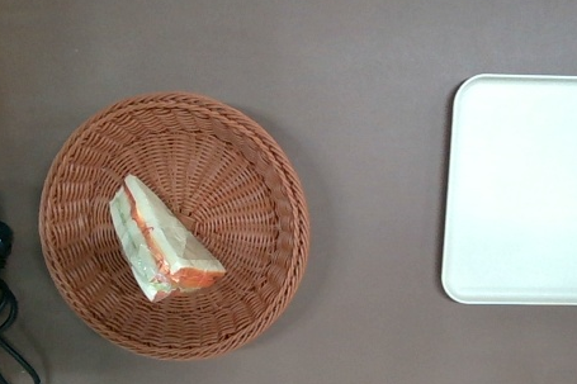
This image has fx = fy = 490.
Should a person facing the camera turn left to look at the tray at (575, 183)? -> Yes
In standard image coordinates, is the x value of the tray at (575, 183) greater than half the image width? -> Yes
